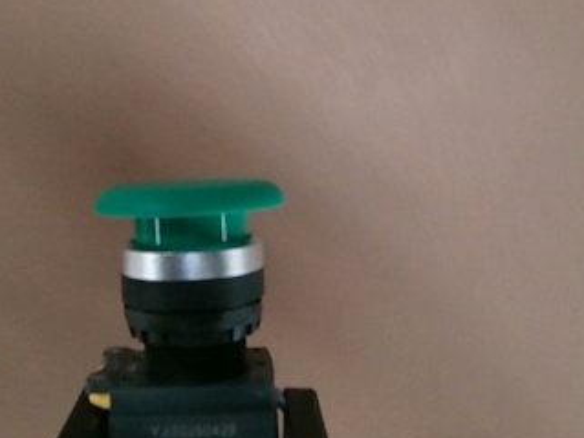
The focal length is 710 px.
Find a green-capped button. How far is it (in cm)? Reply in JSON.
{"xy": [180, 215], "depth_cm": 13.3}
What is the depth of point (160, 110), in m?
0.286
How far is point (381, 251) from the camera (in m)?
0.295
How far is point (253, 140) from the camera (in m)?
0.288
